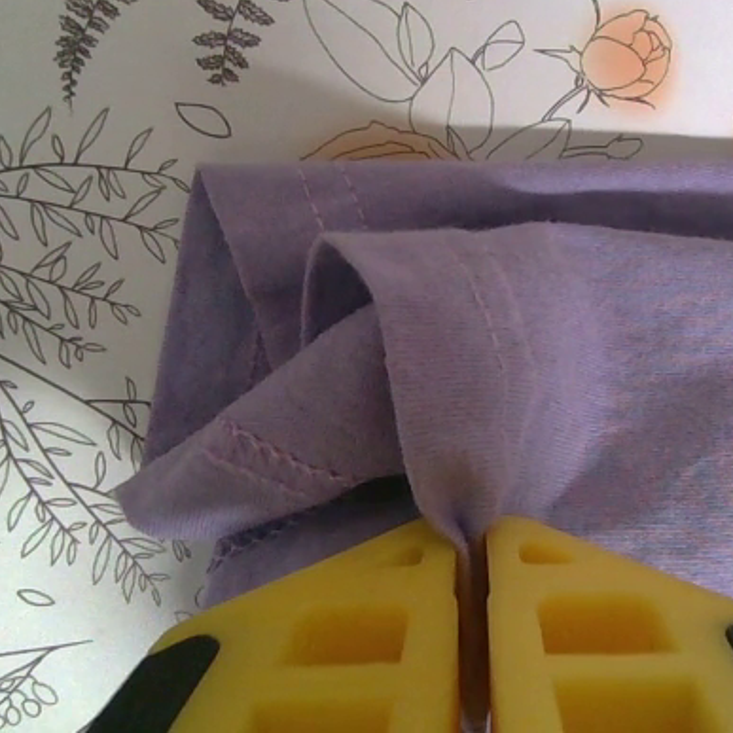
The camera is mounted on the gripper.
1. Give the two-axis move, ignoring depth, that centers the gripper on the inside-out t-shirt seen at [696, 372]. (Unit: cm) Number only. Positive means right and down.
(+3.7, -0.5)
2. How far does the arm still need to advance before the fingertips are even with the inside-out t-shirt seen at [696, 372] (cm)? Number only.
3.4
